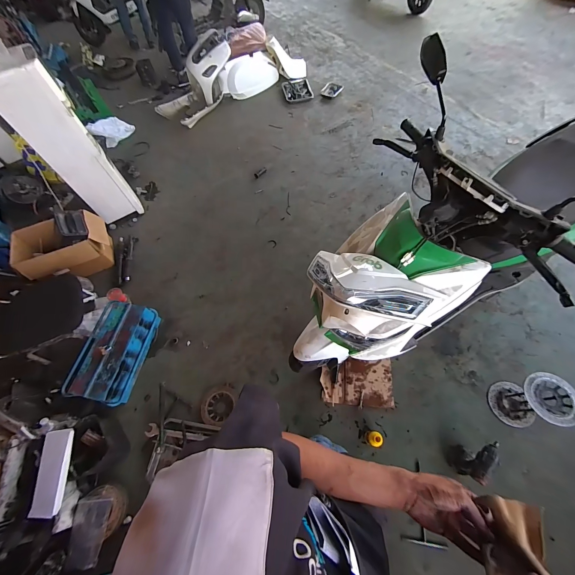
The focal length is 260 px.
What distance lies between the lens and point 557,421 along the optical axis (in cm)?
116.3

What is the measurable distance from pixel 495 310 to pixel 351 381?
1081mm

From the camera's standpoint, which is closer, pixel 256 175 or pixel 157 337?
pixel 157 337

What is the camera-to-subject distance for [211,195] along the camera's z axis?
2.25 m

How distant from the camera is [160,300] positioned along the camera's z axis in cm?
184.4

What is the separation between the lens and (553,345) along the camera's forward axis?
5.219ft

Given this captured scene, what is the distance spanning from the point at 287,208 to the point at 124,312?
4.641ft

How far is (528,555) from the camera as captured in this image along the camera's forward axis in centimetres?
34.9

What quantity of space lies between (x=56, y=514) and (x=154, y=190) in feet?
7.42

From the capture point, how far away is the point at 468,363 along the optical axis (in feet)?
5.05

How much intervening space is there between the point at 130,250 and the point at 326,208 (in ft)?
5.25

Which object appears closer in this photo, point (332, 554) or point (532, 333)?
point (332, 554)

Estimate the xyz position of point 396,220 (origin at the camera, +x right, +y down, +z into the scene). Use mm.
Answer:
(348, -214, 841)

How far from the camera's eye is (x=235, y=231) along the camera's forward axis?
6.777 ft

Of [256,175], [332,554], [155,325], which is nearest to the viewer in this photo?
[332,554]

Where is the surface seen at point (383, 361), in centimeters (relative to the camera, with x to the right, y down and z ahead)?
(56.0, 43.5, 153.4)

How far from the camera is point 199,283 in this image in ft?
6.29

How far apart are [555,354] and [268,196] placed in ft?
7.31

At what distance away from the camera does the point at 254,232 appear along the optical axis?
206.4 cm

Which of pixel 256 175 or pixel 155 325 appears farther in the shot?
pixel 256 175

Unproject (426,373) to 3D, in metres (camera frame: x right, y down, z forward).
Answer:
(0.809, 0.504, 1.530)

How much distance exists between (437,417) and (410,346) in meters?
0.68

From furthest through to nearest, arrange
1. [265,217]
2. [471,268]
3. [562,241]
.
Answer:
[265,217], [471,268], [562,241]
